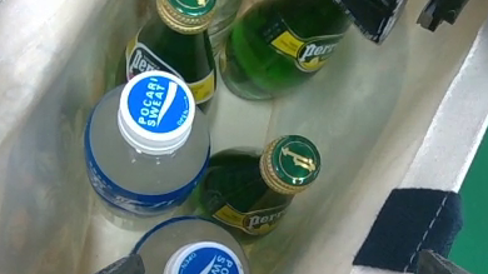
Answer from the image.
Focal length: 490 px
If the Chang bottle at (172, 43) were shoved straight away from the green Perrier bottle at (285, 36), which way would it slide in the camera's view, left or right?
Left
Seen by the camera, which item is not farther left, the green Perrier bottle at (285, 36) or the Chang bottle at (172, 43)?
The green Perrier bottle
